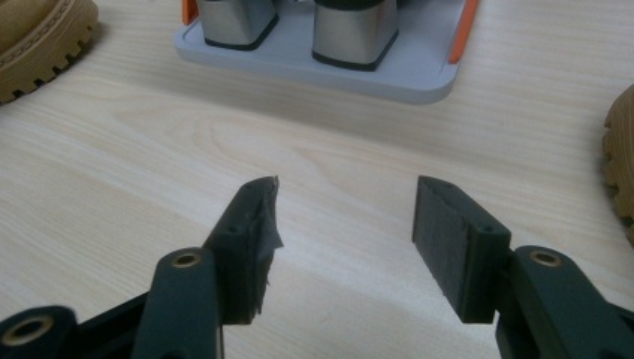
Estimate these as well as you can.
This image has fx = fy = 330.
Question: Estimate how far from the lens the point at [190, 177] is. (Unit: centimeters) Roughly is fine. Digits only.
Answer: 21

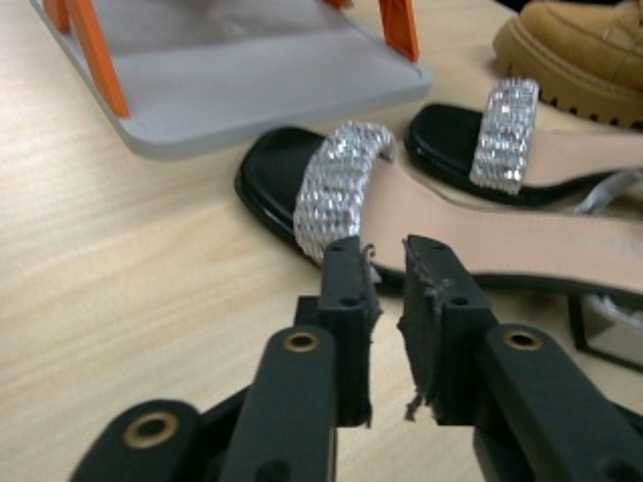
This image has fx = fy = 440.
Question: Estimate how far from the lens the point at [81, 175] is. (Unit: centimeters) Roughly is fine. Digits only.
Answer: 23

